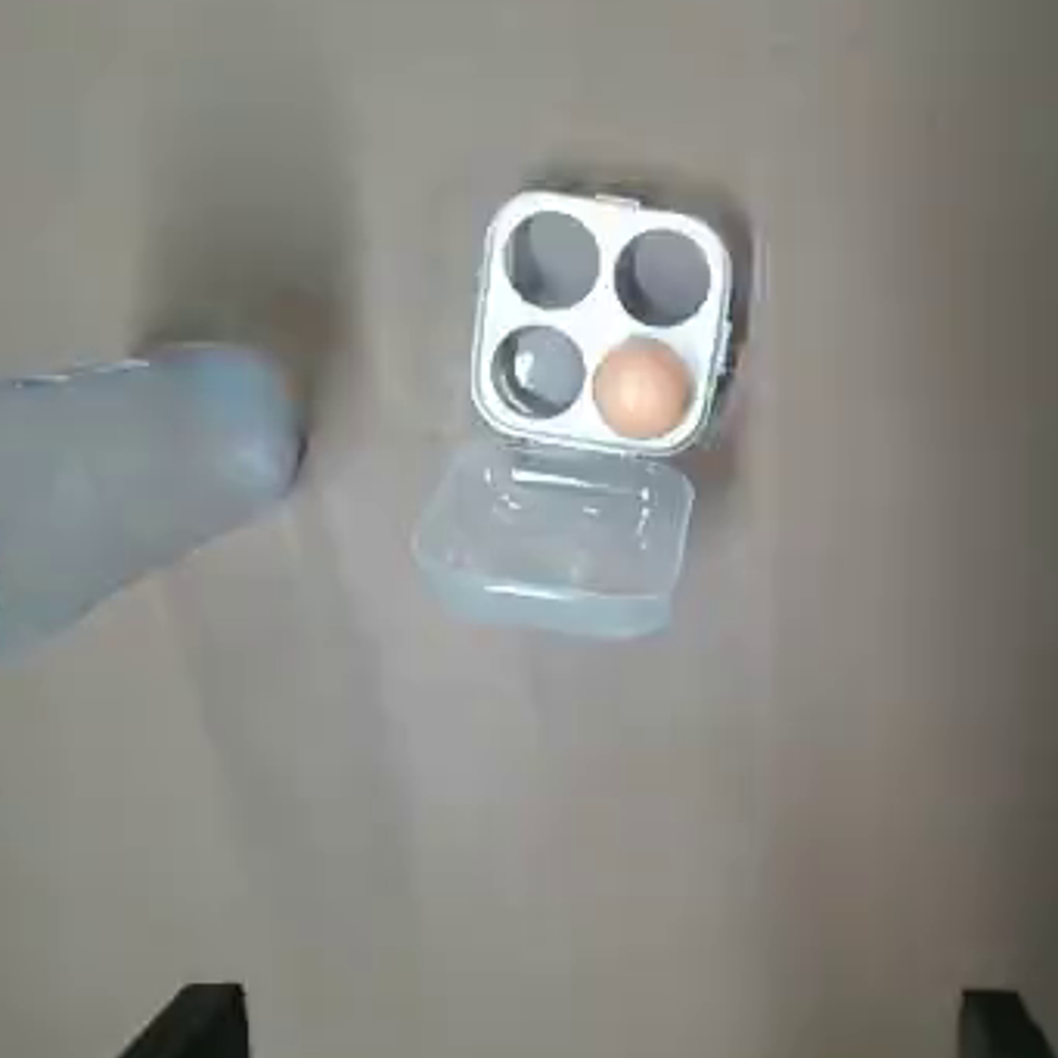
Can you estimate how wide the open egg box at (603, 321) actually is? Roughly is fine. That'd be about 97 millimetres.
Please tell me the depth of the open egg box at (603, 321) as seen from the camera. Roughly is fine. It's roughly 505 millimetres from the lens.
